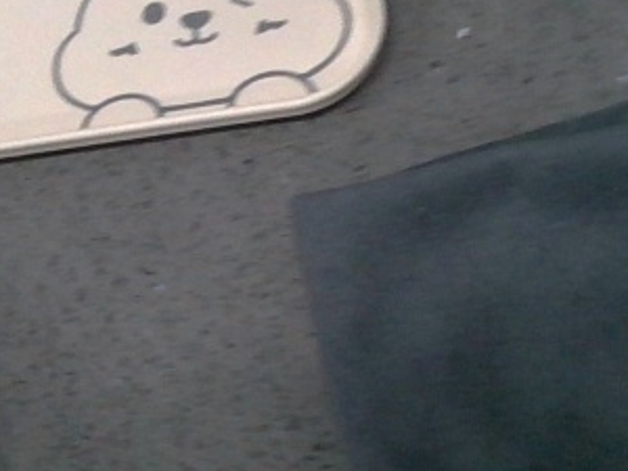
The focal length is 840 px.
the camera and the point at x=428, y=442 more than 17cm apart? yes
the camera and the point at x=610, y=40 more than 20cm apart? yes
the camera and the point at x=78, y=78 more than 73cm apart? no
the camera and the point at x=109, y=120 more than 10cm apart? yes
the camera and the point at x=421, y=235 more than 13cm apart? yes
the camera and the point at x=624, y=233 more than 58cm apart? no
